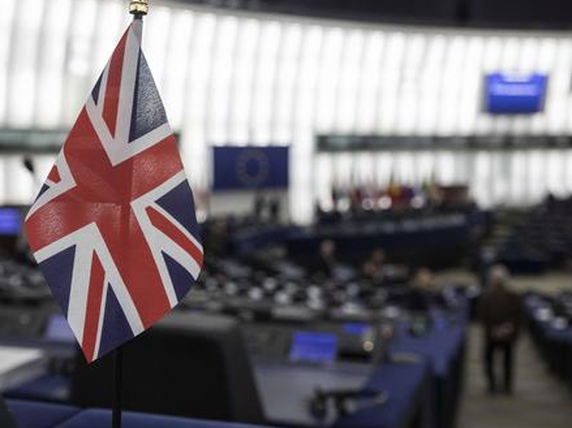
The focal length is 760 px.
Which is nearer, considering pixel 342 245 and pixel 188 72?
pixel 342 245

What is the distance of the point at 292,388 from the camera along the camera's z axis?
2873mm

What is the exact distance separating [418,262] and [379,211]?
1990 millimetres

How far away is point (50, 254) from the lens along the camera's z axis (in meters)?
1.46

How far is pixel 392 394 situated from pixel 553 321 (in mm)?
6393

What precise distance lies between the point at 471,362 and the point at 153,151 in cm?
843

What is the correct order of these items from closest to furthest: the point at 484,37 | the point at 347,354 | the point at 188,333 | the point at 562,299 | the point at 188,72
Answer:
1. the point at 188,333
2. the point at 347,354
3. the point at 562,299
4. the point at 188,72
5. the point at 484,37

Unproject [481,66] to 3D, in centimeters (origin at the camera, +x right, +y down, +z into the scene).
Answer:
(667, -504, 2635)

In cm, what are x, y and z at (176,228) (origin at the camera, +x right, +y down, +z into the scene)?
(-21, 3, 148)

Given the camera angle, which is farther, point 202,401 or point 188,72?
point 188,72

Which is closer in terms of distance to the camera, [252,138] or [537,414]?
[537,414]

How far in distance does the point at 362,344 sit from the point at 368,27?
21.4 m

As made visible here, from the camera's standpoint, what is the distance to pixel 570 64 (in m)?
26.9

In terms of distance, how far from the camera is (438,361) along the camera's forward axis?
432 centimetres

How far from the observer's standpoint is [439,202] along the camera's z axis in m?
22.2

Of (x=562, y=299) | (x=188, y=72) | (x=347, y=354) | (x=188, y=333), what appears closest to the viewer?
(x=188, y=333)

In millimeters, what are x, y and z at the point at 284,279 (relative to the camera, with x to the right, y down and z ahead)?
(-20, 894, 10465)

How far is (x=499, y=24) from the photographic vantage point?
996 inches

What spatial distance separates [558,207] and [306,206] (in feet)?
24.9

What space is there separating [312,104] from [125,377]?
2280 centimetres

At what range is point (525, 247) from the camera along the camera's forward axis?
19160 millimetres

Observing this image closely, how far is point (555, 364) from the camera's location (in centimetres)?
818

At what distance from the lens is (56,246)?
4.78ft
